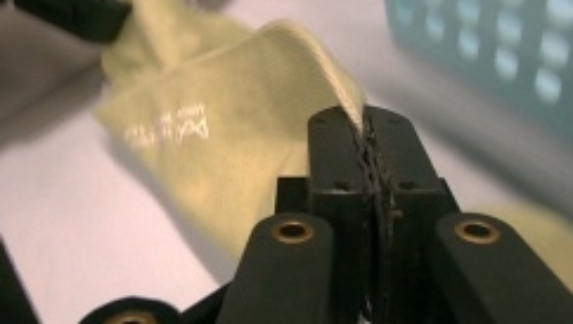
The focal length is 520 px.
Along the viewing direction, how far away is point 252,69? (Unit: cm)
About 15.4 cm.

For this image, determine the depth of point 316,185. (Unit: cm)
The depth is 8.1 cm.

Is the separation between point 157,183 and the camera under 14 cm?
nope

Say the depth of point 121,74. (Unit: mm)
I'd estimate 216 mm.

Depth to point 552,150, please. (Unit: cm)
16.2 cm, roughly.

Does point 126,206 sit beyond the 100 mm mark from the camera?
yep

